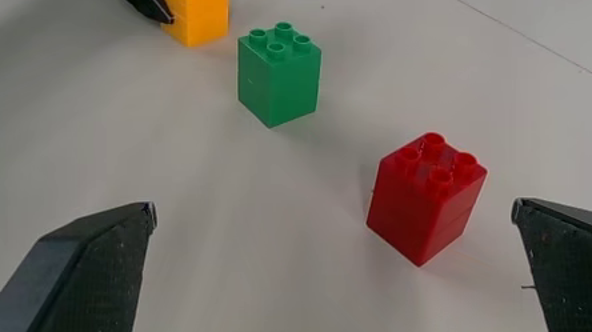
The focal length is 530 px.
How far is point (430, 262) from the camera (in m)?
0.22
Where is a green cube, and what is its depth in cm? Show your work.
Position in the image: (276, 59)
Edges: (279, 23), (279, 123)
Size in pixels = 123 - 23 = 100 px
Actual size: about 5.1 cm
Distance = focal length * actual size / size in pixels = 530 * 5.1 / 100 = 27.0 cm
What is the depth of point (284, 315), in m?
0.19
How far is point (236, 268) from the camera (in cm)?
20.5
